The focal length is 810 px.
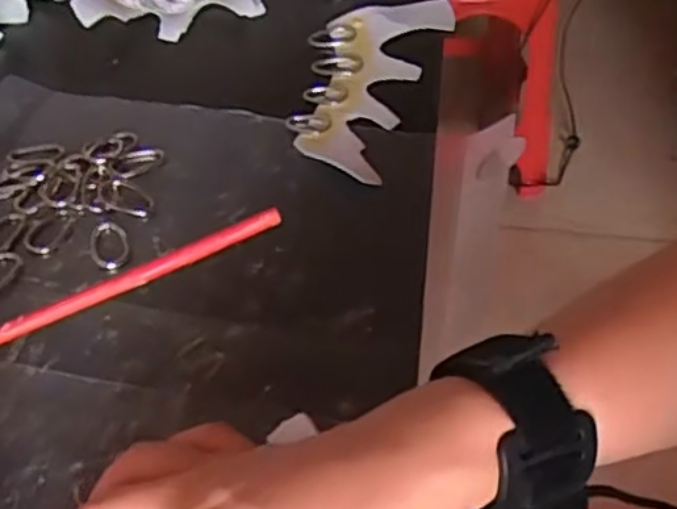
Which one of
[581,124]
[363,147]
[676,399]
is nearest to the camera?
[676,399]

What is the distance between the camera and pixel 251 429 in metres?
0.347

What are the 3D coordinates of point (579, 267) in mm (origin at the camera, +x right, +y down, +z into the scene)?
(432, 23, 1473)

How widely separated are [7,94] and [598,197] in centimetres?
126.3

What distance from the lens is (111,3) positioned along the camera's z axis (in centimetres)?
56.0

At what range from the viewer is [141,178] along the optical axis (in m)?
0.466

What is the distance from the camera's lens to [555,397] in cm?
25.6

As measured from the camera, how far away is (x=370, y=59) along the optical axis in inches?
21.36

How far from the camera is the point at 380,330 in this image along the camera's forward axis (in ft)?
1.275

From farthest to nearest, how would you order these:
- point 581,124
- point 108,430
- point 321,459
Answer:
point 581,124 > point 108,430 > point 321,459

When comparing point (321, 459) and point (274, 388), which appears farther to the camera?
point (274, 388)

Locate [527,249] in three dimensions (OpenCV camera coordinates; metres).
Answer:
(0.343, -0.010, 1.481)

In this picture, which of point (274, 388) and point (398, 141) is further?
point (398, 141)

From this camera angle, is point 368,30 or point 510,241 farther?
point 510,241

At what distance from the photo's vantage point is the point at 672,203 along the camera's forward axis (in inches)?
62.81

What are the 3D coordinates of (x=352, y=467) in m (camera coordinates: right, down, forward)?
(0.004, 0.065, 0.247)

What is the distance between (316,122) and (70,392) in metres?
0.223

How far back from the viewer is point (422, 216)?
0.446 metres

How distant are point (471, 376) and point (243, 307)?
160mm

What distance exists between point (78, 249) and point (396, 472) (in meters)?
0.247

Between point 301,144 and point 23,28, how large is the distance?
0.269 m

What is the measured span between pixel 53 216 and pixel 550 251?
117.6 cm

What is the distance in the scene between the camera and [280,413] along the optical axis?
35.0 cm
